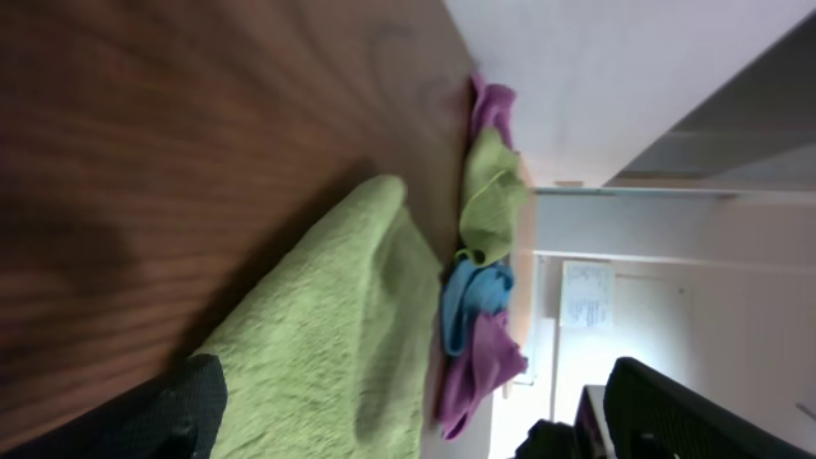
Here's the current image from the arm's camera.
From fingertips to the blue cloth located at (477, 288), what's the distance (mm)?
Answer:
Approx. 450 millimetres.
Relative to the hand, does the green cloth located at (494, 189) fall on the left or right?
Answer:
Right.
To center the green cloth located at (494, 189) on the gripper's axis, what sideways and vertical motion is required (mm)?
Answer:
Right by 104 millimetres, down by 111 millimetres.
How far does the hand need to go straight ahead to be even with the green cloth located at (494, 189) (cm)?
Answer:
Approx. 42.1 centimetres.
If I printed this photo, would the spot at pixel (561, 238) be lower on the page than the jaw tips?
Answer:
No.
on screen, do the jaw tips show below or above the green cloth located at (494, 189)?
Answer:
Below.
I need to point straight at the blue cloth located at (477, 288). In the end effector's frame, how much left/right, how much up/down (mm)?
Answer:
Right by 86 millimetres, down by 230 millimetres.
